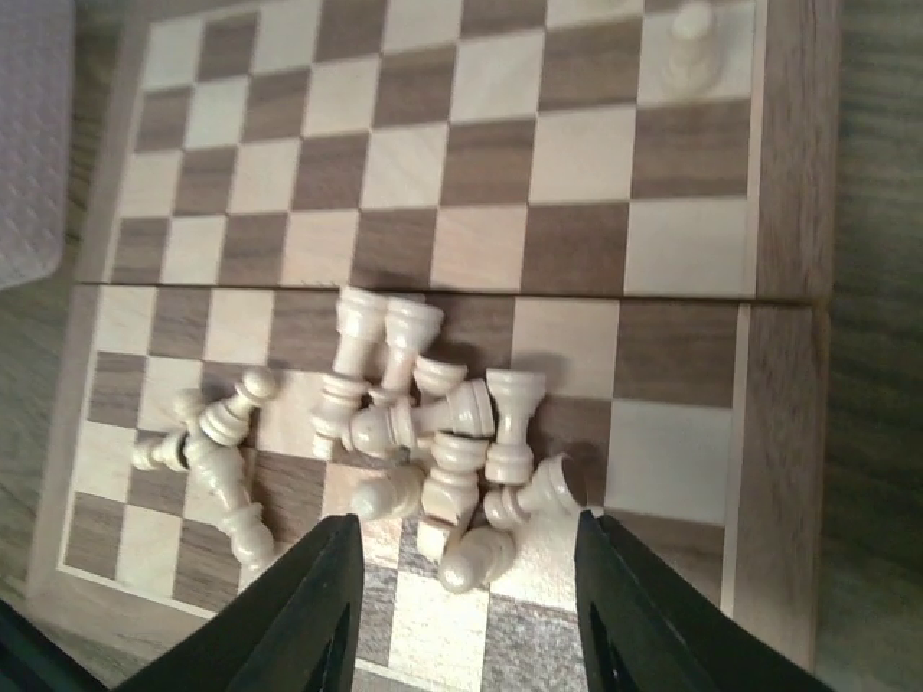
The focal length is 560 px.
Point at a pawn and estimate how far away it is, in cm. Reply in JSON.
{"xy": [482, 555], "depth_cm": 15.2}
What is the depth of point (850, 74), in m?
0.170
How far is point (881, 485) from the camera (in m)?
0.153
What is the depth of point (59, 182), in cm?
29.7
